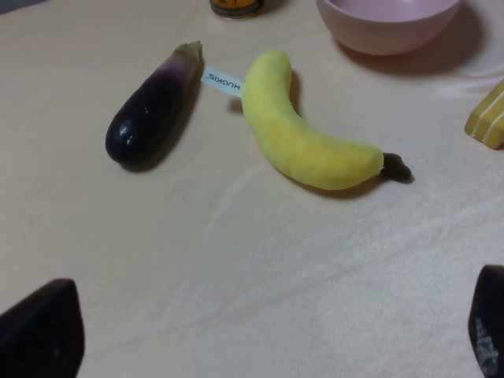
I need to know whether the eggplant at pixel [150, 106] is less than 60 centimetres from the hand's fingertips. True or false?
True
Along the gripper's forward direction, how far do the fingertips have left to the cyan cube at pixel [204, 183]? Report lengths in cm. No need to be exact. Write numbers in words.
Can't see any cyan cube
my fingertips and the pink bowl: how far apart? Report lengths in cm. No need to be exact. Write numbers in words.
Thirty-seven centimetres
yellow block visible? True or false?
True
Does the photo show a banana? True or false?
True
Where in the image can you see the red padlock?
Not in frame
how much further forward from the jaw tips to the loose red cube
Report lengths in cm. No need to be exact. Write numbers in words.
Can't see any loose red cube
